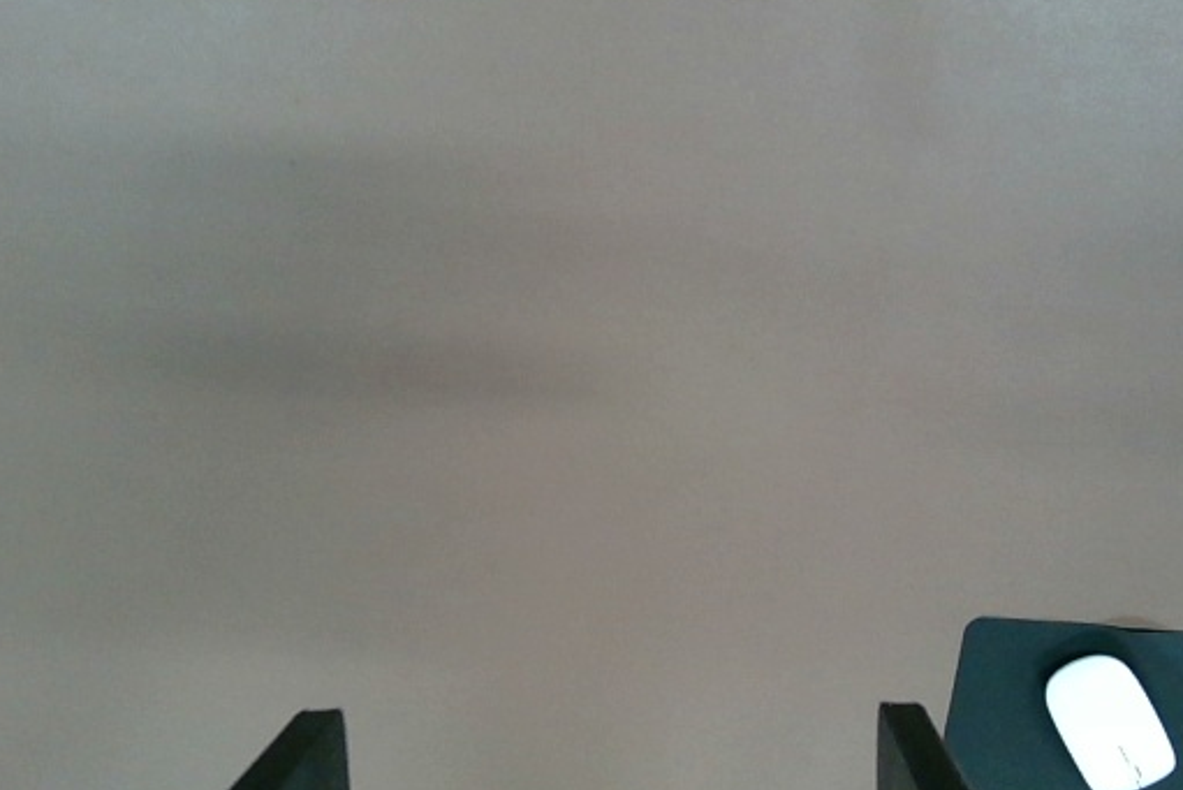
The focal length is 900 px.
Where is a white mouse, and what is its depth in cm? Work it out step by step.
Pixel: (1107, 721)
Opposite edges: (1066, 745), (1151, 702)
Size in the image = √((1151 - 1066)² + (745 - 702)²) = 95 px
Actual size ≈ 5.7 cm
Depth = focal length · actual size / size in the image = 900 · 5.7 / 95 = 54.0 cm
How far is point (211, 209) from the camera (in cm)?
47.3
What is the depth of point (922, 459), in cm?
51.4
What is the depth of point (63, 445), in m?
0.520
